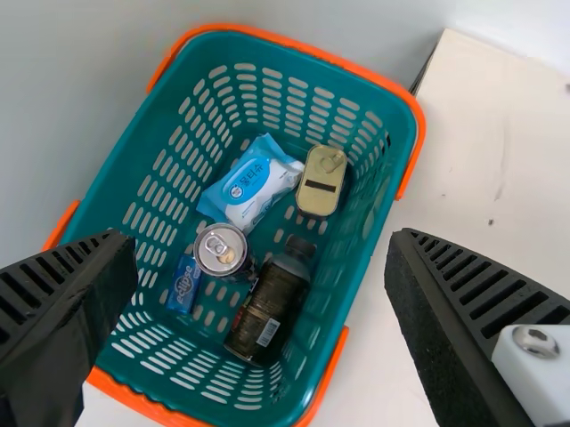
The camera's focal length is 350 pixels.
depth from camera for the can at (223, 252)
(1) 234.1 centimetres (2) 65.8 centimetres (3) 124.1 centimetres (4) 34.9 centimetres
4
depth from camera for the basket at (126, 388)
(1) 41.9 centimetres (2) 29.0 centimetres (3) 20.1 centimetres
2
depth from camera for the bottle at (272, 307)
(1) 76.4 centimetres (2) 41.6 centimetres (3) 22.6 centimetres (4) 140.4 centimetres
2
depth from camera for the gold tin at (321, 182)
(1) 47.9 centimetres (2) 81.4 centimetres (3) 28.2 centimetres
1
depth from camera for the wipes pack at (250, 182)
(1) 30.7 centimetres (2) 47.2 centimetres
2
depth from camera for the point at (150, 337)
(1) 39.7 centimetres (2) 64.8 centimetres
1
